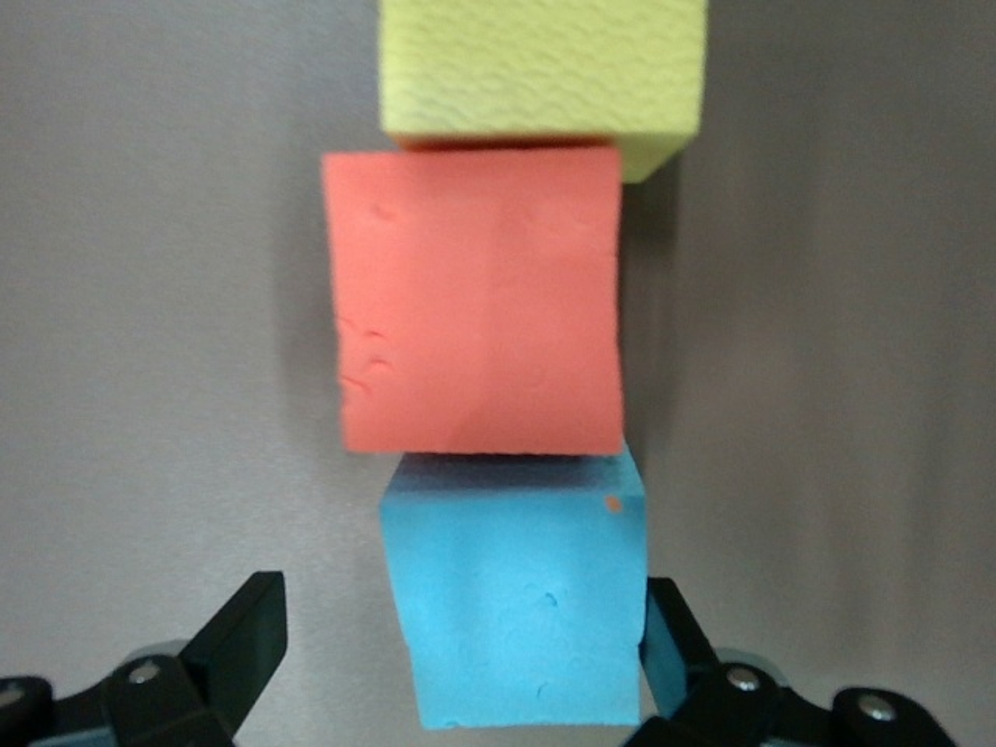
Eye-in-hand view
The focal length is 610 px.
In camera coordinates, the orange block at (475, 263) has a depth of 120 millimeters.
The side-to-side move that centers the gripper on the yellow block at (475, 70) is 5 millimeters right.
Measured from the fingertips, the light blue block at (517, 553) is 40 millimeters away.
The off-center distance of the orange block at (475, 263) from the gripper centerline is 5 millimeters right.
